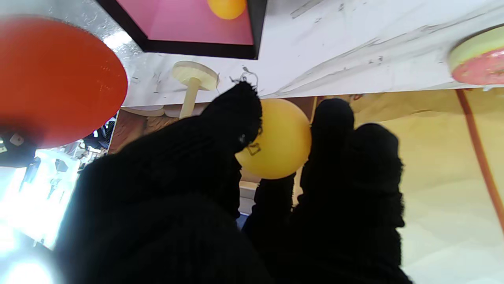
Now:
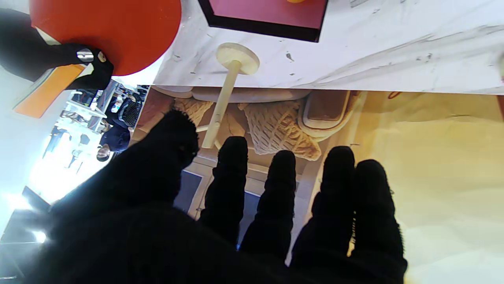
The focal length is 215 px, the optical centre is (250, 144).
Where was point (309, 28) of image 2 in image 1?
[245, 45]
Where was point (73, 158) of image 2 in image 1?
[51, 188]
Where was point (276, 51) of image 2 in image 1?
[231, 66]
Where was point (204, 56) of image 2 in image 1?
[162, 76]
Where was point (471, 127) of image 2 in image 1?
[434, 121]
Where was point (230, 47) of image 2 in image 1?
[185, 65]
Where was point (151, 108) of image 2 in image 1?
[123, 130]
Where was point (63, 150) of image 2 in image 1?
[42, 180]
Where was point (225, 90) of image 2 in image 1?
[185, 107]
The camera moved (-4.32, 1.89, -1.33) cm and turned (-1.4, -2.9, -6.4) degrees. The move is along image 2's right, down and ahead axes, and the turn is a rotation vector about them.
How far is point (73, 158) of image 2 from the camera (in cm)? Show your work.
Same point in image 1: (51, 188)
Lens distortion: small
With the camera's turn undone = (51, 188) rotated by (1.4, 2.9, 6.4) degrees = (68, 160)
Parallax in x = 68 − 73 = -5 px, too small to triangulate
Depth by eye ≈ 281.3 cm
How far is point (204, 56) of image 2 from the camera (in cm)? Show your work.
Same point in image 1: (162, 76)
Lens distortion: small
With the camera's turn undone = (162, 76) rotated by (1.4, 2.9, 6.4) degrees = (182, 63)
Parallax in x = 182 − 204 = -22 px
Pixels from centre = 182 − 250 = -68 px
Depth = (focal length × move right − pixels from centre × move ahead) / parallax = (215 × (-4.32) − (-68) × (-1.33)) / (-22) = (-928.8 − 90.44) / (-22) = -1019.24 / (-22) = 46.3 cm
